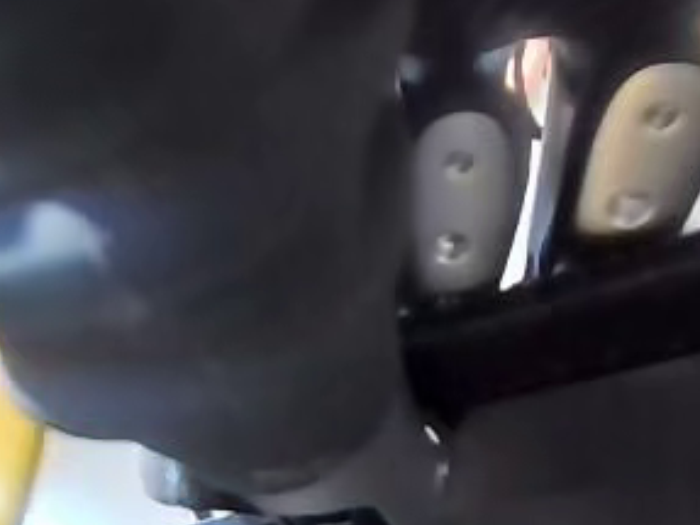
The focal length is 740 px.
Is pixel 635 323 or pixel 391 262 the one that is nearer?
pixel 391 262

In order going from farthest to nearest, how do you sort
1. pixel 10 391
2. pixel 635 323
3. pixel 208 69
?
pixel 635 323 → pixel 10 391 → pixel 208 69

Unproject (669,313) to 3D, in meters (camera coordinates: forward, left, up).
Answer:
(0.108, -0.047, -0.008)

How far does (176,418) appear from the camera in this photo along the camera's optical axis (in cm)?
7.7

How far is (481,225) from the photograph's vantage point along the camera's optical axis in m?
0.105

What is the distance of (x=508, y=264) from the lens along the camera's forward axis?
113 millimetres

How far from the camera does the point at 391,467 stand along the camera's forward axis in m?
0.105

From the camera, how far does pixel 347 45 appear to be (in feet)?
0.196

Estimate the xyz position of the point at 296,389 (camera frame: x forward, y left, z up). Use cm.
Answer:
(7.9, 0.6, -1.4)

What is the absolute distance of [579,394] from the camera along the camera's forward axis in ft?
0.387

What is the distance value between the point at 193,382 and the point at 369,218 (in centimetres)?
2.4

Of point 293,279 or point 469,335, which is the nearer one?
point 293,279

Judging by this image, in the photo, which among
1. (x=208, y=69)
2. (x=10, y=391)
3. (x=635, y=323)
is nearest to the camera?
(x=208, y=69)

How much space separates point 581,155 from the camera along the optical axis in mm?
98

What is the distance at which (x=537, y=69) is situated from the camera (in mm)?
93

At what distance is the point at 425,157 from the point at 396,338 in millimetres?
24

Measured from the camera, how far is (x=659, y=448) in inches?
4.49

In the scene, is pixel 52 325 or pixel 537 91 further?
pixel 537 91

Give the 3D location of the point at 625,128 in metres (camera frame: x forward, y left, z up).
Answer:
(0.095, -0.034, 0.016)

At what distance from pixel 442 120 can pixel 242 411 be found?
4.3cm
